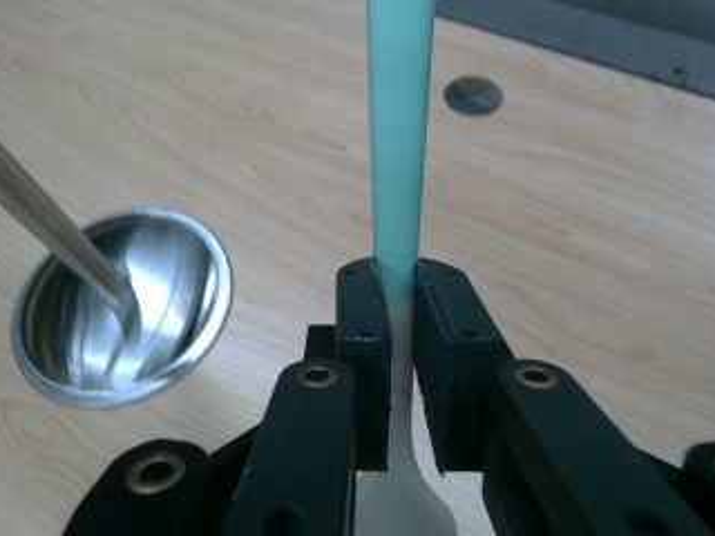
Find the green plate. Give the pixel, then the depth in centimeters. green plate not visible
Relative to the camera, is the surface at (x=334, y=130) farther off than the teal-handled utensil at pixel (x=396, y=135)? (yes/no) yes
